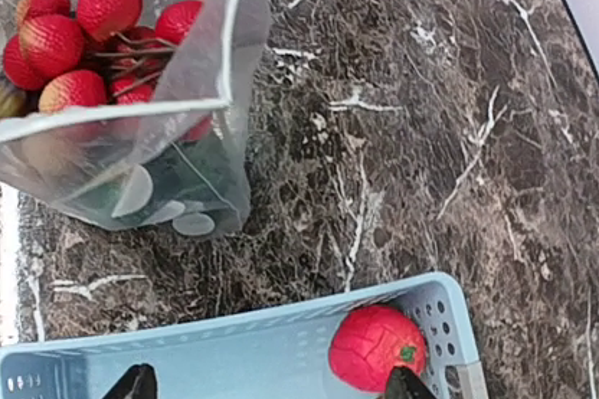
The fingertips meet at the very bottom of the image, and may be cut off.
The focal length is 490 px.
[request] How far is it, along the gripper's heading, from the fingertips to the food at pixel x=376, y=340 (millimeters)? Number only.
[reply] 148
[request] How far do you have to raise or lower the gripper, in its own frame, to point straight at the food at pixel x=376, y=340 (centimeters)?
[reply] down by 15.5
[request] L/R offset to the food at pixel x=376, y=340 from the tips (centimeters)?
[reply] right by 6.8
